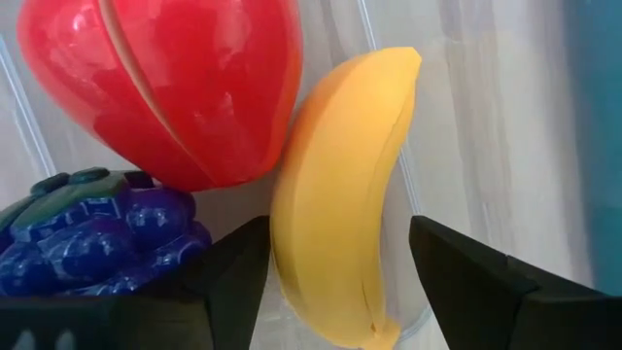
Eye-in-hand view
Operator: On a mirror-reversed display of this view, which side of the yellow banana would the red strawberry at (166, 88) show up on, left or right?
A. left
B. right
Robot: B.
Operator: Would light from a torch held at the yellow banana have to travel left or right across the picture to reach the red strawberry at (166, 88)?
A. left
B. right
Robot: A.
